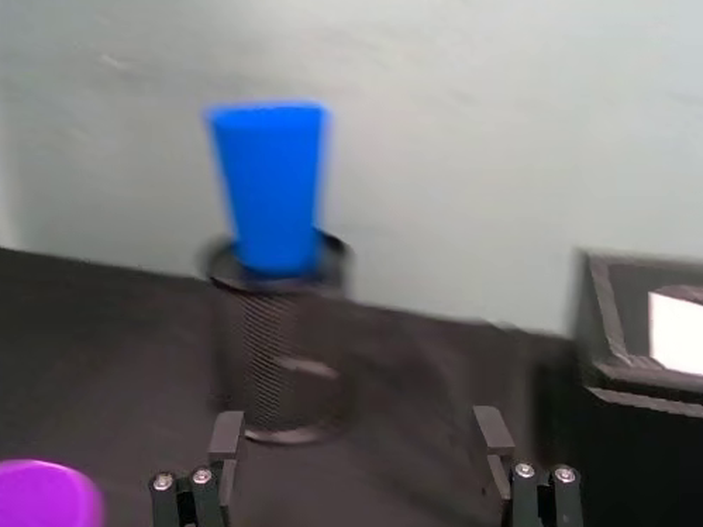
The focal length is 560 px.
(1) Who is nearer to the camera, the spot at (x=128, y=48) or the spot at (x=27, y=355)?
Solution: The spot at (x=27, y=355).
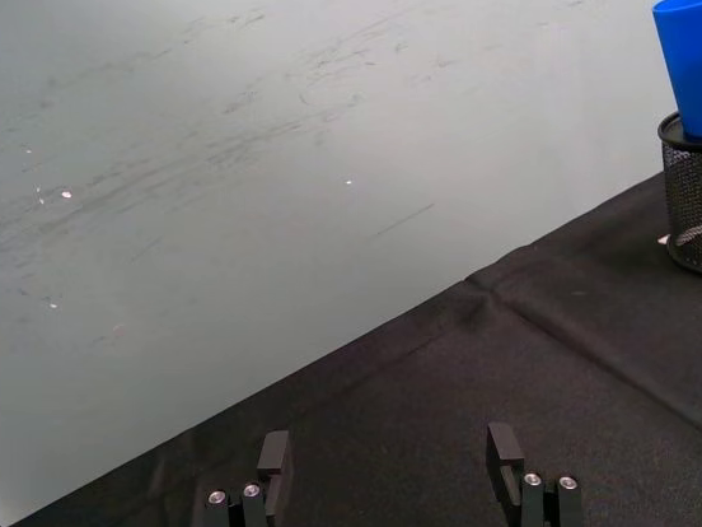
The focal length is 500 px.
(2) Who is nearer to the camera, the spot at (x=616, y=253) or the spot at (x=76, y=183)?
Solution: The spot at (x=616, y=253).
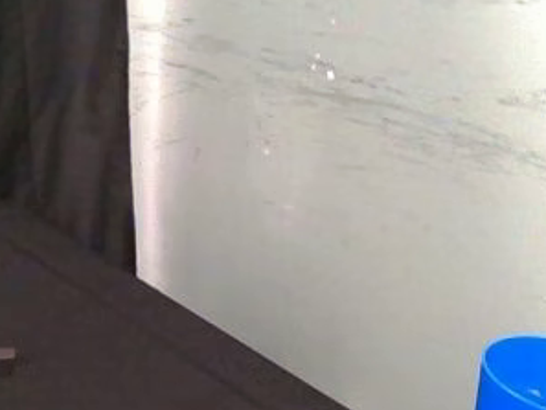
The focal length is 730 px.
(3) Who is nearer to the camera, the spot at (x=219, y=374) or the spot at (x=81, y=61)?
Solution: The spot at (x=219, y=374).
